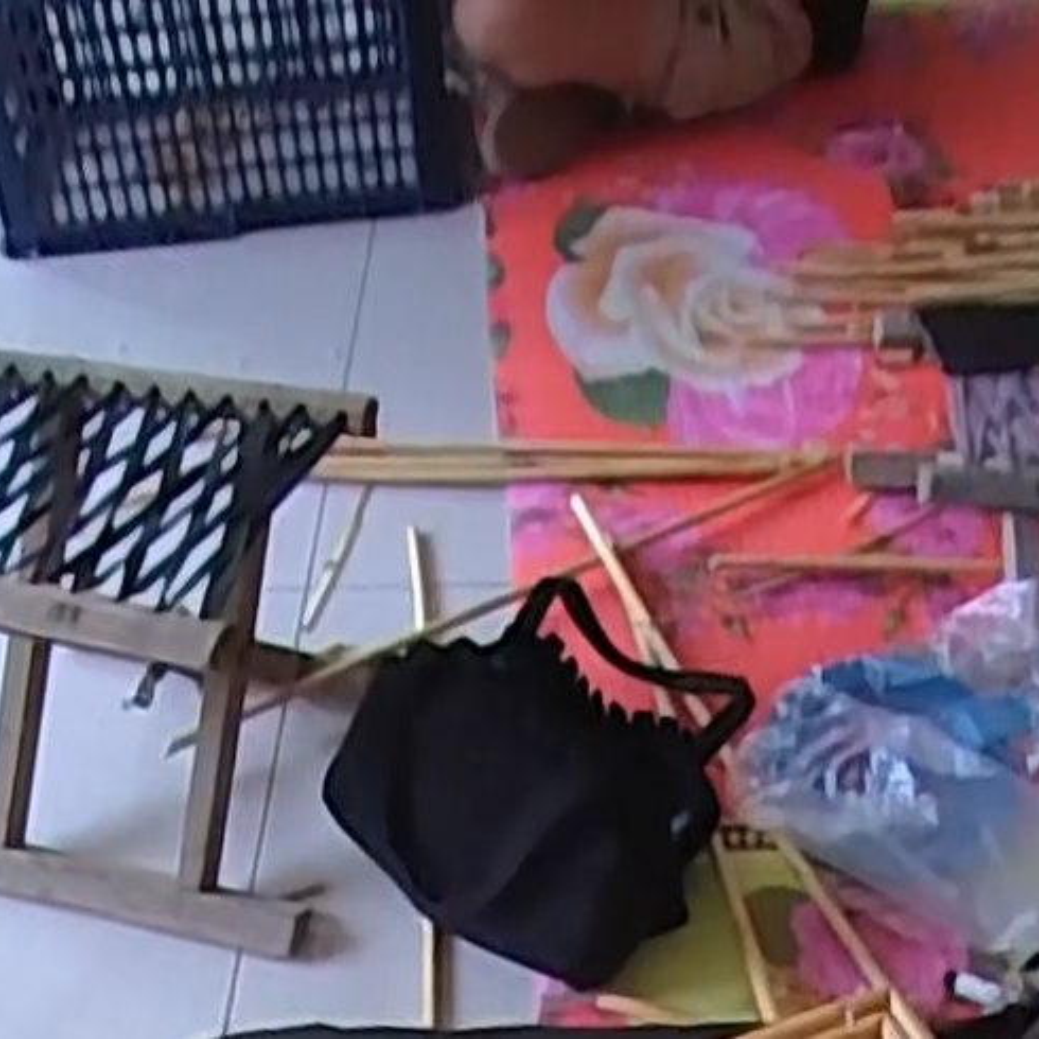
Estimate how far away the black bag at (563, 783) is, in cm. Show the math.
Edges: (368, 685), (702, 851)
Physical span ≈ 22.5 cm
Apparent span = √((702 − 368)² + (851 − 685)²) = 373 px
Focal length ≈ 1530 px
Depth = focal length × physical span / apparent span = 1530 × 22.5 / 373 = 92.3 cm
